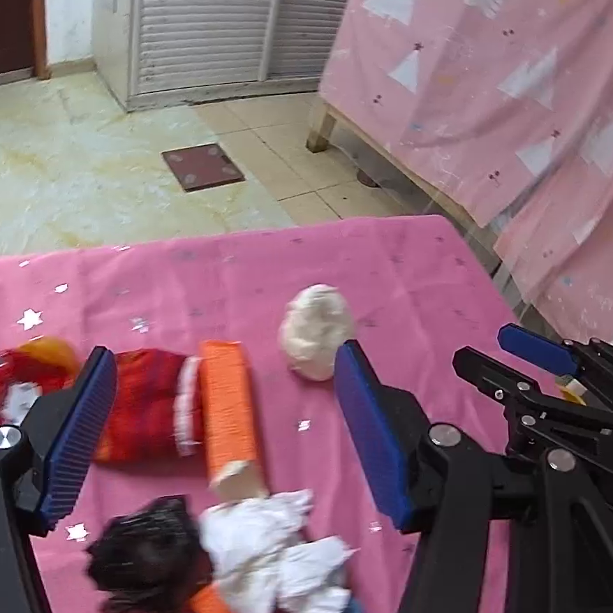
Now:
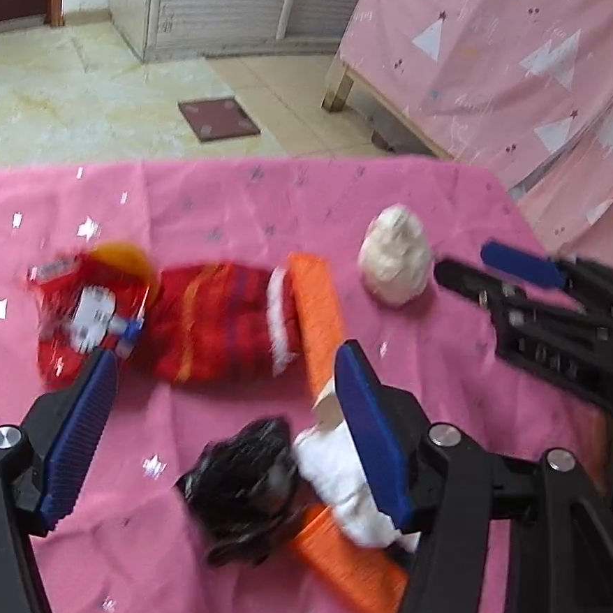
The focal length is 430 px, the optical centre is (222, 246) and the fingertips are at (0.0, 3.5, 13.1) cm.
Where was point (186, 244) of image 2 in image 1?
[114, 331]
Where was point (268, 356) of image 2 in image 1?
[173, 441]
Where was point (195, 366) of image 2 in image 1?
[113, 447]
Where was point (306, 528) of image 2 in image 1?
[199, 594]
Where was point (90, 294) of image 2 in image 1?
[19, 388]
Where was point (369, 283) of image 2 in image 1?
[290, 361]
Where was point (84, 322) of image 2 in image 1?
[14, 411]
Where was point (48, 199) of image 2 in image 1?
out of view
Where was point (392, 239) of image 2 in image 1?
[307, 320]
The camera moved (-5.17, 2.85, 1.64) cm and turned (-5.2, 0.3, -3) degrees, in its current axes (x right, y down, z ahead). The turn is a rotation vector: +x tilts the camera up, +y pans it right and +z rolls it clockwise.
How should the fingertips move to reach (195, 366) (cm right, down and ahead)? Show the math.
Match in image 1: (113, 447)
Lens distortion: too large to triangulate
Depth by eye: about 19.6 cm
Right of the camera = (x - centre x) * depth / focal length = (195 - 222) * 19.6 / 430 = -1.2 cm
Down from the camera = (y - centre y) * depth / focal length = (366 - 246) * 19.6 / 430 = 5.5 cm
From the fingertips = (right, down, depth) - fingertips = (-1.2, 5.5, 19.6) - (0.0, 3.5, 13.1) = (-1.2, 2.0, 6.5) cm
Between the fingers? no
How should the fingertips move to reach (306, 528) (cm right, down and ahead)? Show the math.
Match in image 1: (199, 594)
Lens distortion: too large to triangulate
Depth by eye: about 14.4 cm
Right of the camera: about 3.4 cm
Down from the camera: about 11.4 cm
From the fingertips = (right, down, depth) - fingertips = (3.4, 11.4, 14.4) - (0.0, 3.5, 13.1) = (3.4, 7.9, 1.3) cm
Between the fingers? no
